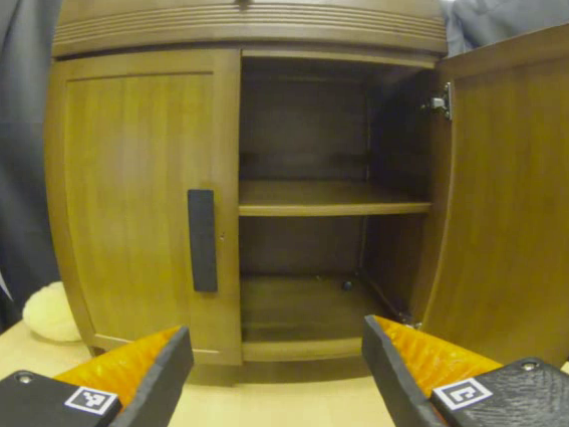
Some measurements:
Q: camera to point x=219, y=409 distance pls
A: around 35.6 cm
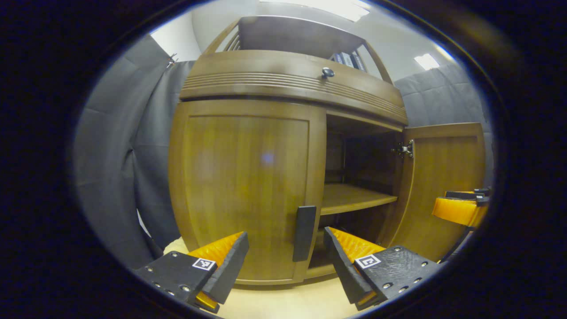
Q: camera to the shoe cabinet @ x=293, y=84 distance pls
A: around 24.5 cm
